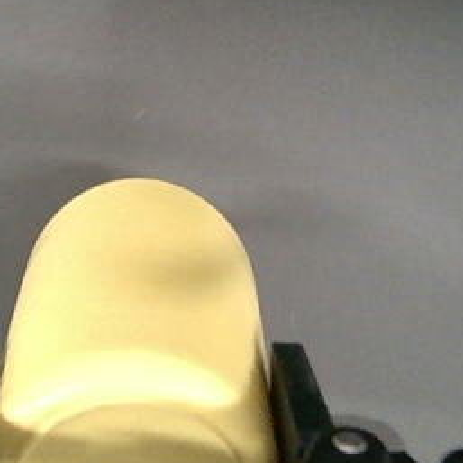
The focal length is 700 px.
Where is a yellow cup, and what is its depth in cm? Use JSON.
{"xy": [128, 460], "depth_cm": 12.3}
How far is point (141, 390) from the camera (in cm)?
12.2
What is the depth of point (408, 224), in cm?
28.8
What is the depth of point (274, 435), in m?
0.138
